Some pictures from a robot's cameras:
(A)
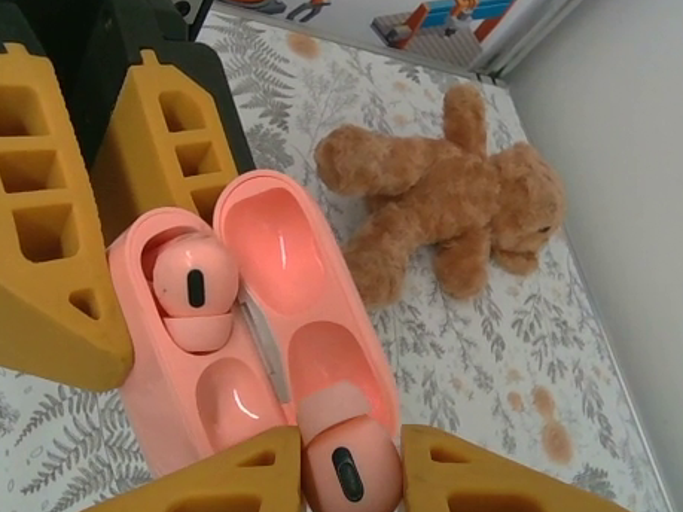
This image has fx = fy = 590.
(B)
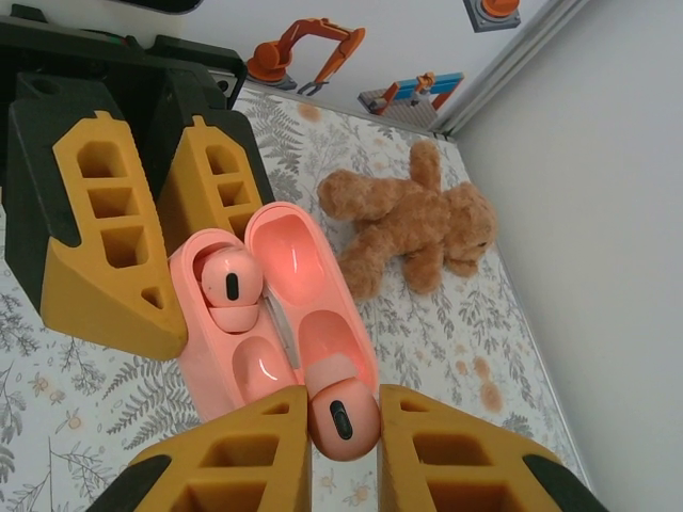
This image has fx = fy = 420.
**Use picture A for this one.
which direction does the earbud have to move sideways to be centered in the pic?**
right

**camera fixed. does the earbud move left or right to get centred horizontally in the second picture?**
right

